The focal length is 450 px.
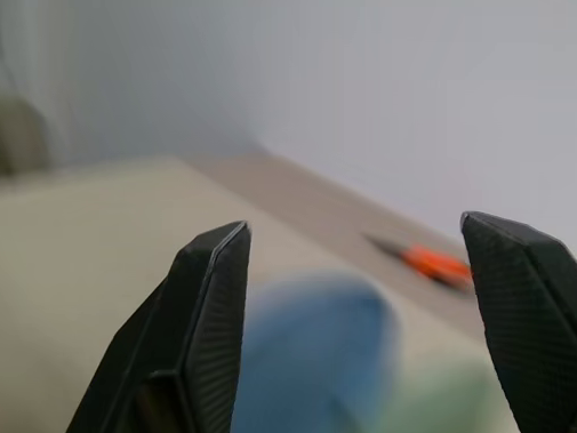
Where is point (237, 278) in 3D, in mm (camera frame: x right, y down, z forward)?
(-10, 12, 86)

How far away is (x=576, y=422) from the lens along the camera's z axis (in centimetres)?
5.9

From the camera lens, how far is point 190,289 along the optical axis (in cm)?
6.9

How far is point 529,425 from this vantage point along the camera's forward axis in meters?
0.07

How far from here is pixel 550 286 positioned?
65 millimetres

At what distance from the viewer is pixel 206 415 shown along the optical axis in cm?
6.7

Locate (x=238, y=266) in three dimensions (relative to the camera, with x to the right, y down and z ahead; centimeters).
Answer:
(-1.0, 1.0, 8.7)

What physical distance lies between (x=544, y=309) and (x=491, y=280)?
0.062 feet

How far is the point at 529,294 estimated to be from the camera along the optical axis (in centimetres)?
6.8

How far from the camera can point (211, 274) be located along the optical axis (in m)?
0.07

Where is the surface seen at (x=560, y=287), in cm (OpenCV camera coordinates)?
(4.0, 1.0, 6.4)

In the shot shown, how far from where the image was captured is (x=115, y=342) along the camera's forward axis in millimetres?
66

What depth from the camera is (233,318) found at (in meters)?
0.08
